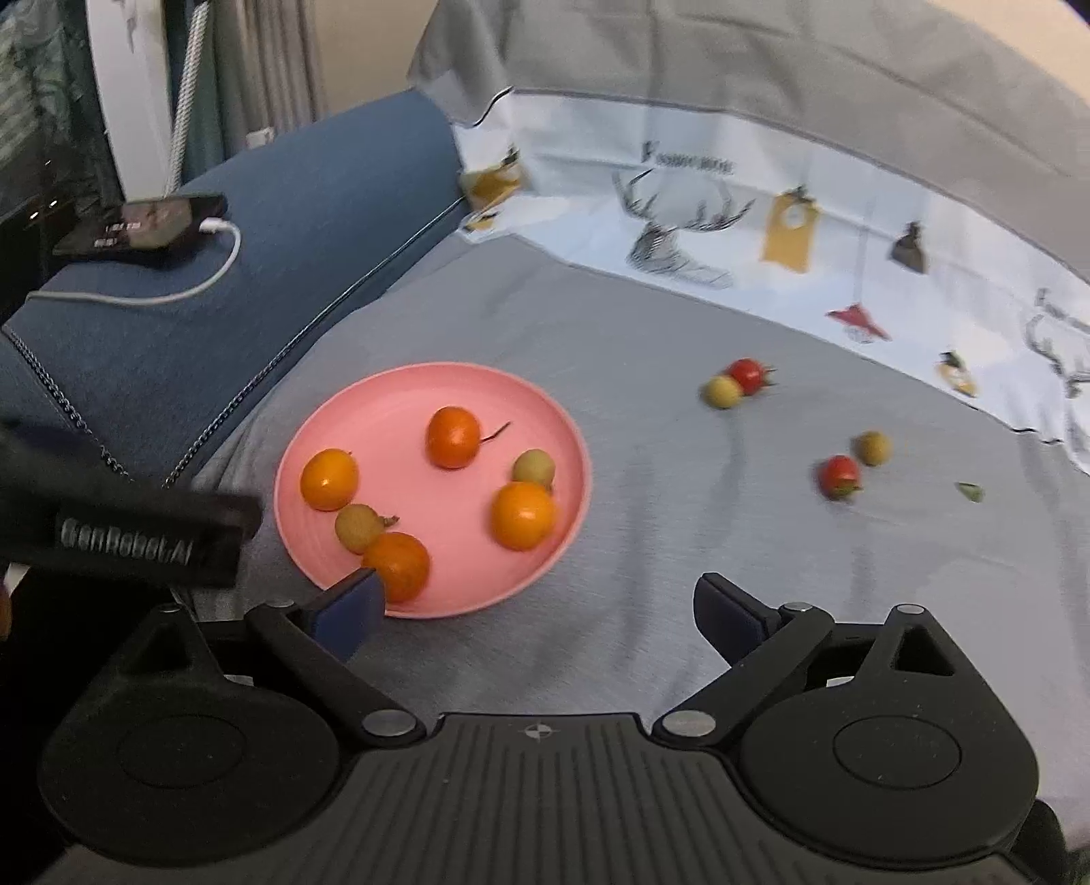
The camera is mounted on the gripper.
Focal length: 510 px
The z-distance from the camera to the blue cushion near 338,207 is 15 inches.
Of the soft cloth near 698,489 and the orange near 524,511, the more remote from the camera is the soft cloth.
